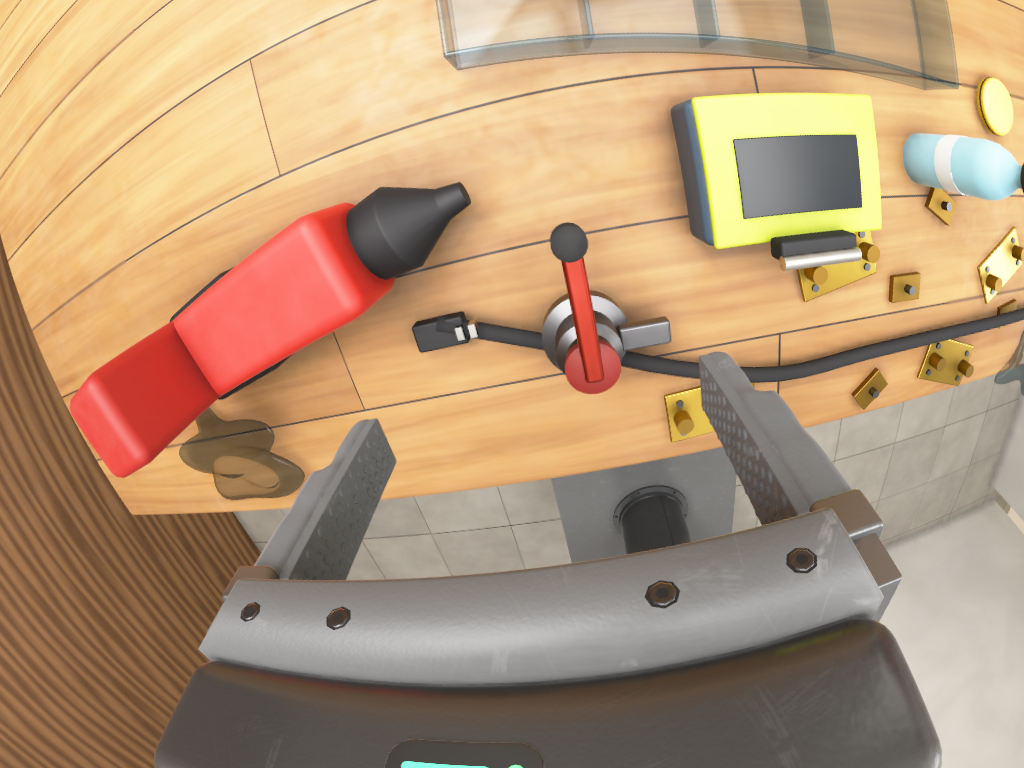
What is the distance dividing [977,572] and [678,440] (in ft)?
7.272

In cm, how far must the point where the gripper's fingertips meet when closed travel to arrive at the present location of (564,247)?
17.9

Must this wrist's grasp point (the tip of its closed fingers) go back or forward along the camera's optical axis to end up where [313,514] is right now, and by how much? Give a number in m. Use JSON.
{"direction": "back", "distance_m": 0.039}

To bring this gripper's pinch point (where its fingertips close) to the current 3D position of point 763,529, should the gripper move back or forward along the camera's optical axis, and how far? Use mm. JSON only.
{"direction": "back", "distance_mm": 94}

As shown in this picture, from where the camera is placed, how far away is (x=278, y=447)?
1.700 ft

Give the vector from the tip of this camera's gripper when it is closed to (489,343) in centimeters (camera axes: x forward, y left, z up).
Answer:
(28.4, 3.0, 4.8)

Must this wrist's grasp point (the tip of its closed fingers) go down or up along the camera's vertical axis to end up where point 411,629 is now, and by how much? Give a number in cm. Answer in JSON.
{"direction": "down", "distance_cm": 2.7}

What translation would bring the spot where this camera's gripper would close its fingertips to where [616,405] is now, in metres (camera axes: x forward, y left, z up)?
(0.307, -0.098, -0.012)

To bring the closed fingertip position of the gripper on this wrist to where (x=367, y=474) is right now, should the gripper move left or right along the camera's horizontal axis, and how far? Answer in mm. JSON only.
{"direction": "left", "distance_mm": 56}

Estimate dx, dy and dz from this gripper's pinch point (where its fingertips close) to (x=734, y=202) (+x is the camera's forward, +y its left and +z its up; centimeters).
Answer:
(15.1, -16.1, 14.8)

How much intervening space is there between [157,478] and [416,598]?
760 mm

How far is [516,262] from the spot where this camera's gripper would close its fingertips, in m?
0.273

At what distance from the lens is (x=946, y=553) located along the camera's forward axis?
4.486ft

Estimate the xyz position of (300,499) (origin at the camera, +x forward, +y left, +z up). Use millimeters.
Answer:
(122, 62, -34)

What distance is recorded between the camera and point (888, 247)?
355mm

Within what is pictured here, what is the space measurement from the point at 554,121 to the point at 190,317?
14.11 inches

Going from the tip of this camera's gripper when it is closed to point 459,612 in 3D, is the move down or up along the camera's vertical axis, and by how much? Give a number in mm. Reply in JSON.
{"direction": "down", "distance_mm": 24}

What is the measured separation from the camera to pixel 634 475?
1058 mm

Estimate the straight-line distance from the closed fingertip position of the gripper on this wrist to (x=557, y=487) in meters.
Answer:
0.968

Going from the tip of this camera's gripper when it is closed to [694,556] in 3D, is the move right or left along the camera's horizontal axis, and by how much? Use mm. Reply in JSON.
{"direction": "right", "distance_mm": 18}
